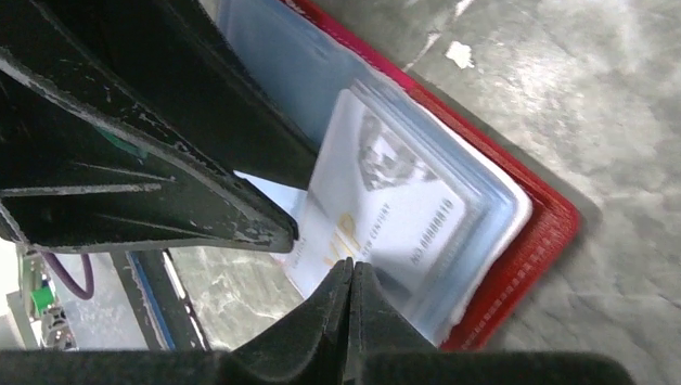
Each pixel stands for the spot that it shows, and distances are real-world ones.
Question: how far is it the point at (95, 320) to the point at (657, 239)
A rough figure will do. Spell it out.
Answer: Fifty-nine centimetres

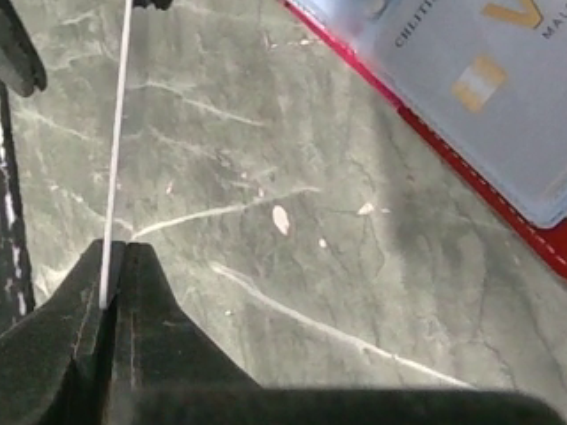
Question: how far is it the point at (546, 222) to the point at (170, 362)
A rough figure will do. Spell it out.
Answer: Eleven centimetres

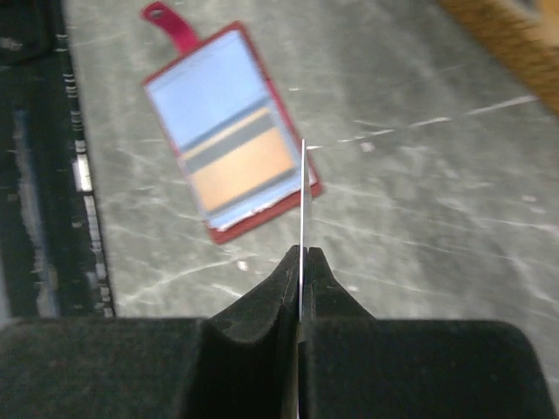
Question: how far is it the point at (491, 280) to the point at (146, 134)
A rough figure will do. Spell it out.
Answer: Thirty-one centimetres

